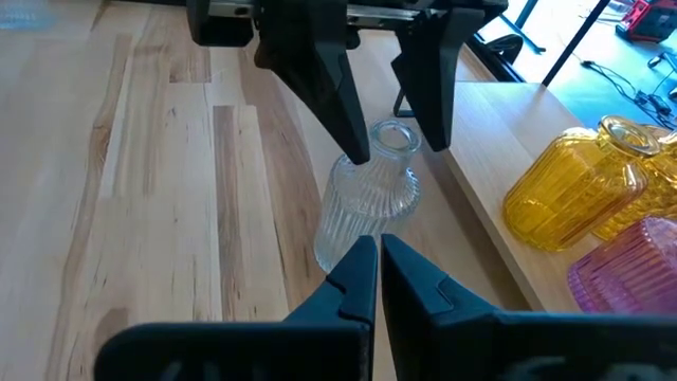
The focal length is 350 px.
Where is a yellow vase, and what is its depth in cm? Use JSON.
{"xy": [584, 180], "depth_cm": 21.7}
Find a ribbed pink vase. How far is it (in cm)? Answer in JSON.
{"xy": [624, 276], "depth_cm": 21.1}
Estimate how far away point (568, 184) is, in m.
0.23
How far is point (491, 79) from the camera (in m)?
0.52
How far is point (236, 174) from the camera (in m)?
0.31
